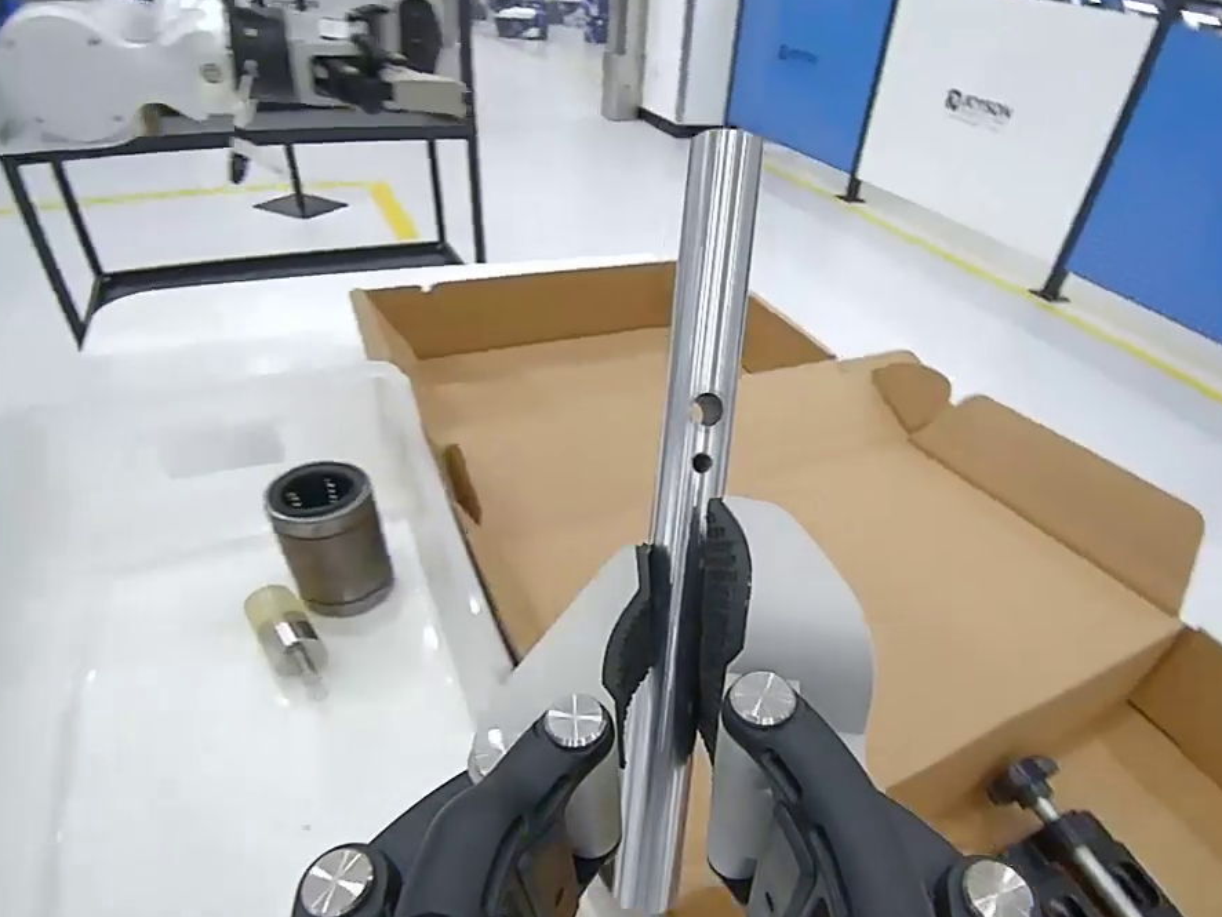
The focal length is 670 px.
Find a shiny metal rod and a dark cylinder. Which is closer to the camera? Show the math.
Shiny metal rod: pixel (709, 310), depth ≈ 11.9 cm
Dark cylinder: pixel (323, 508), depth ≈ 31.7 cm
Comparison: 11.9 < 31.7
Closer to the camera: shiny metal rod
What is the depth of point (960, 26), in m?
2.81
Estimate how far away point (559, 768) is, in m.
0.08
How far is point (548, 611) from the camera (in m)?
0.32
